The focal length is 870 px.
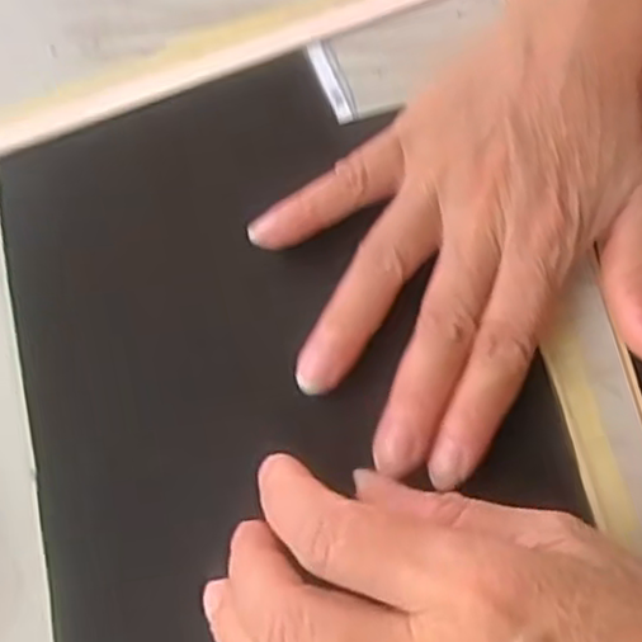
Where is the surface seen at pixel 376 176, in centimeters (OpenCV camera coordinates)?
(2.0, -5.2, 30.8)

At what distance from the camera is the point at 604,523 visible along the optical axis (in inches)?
11.13

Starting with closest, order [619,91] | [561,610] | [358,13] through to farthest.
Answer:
[561,610]
[619,91]
[358,13]

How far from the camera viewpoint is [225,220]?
1.152ft

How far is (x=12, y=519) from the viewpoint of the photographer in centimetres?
30.8

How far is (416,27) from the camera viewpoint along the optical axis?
0.342 metres

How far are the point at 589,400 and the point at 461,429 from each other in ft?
0.162

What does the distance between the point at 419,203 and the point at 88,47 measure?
6.12 inches

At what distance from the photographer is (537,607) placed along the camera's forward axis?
211 mm

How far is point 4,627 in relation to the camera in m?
0.298

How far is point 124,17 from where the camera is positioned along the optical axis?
36.0 centimetres

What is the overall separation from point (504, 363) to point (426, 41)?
0.139 metres

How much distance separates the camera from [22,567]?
0.991 ft

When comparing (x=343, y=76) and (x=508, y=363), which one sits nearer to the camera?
(x=508, y=363)

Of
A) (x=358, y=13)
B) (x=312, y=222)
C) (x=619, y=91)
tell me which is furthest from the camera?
(x=358, y=13)

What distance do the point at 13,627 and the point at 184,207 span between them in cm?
15.5

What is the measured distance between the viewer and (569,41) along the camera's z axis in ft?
0.932

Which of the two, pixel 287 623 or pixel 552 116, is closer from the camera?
pixel 287 623

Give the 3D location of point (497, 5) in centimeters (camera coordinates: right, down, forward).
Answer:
(7.2, -13.0, 34.3)

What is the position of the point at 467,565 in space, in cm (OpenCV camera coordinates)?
(3.7, 6.0, 21.7)

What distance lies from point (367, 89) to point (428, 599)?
0.200 meters

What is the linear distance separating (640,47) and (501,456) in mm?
147

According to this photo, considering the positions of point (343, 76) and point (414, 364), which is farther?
point (343, 76)
